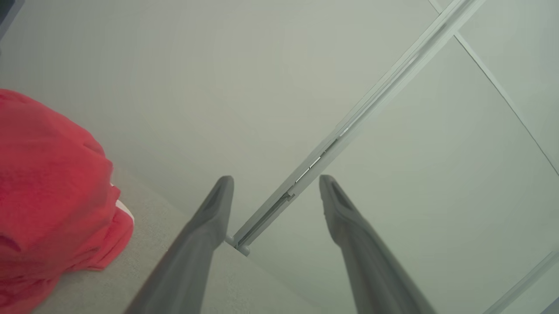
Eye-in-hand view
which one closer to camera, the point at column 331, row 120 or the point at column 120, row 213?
the point at column 120, row 213
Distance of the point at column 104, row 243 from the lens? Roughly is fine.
23 centimeters
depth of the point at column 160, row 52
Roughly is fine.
60 centimeters
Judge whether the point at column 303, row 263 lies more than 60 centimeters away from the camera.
yes
